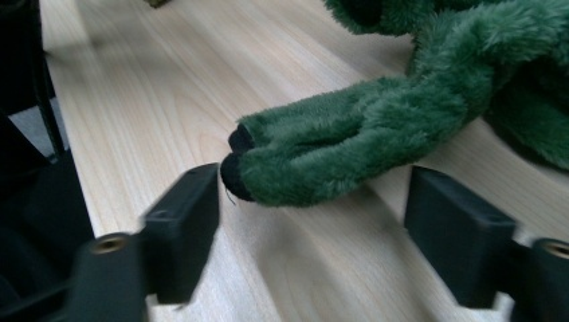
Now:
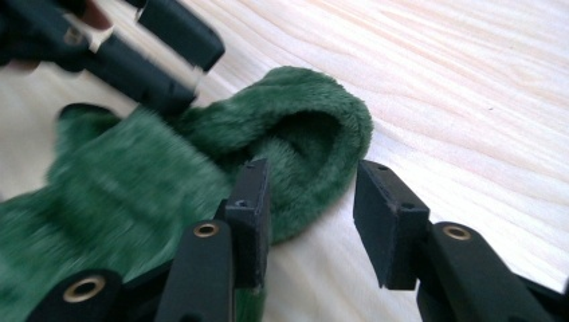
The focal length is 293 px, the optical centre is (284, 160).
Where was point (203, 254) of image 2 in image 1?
on the gripper
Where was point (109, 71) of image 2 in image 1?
moved
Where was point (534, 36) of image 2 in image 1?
out of view
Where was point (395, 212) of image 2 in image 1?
on the gripper
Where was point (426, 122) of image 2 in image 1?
out of view
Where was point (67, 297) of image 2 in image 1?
on the gripper
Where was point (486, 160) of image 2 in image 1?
out of view
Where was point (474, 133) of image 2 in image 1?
out of view
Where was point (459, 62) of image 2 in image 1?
out of view
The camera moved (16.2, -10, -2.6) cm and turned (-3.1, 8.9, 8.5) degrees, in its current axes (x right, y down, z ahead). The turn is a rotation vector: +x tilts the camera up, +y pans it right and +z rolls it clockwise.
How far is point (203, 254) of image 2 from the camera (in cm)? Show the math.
Same point in image 1: it moves with the camera, so can't triangulate
Depth by eye ≈ 5.8 cm
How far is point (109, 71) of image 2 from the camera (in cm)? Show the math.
Same point in image 1: it moved, so can't triangulate
Depth by eye ≈ 11.8 cm
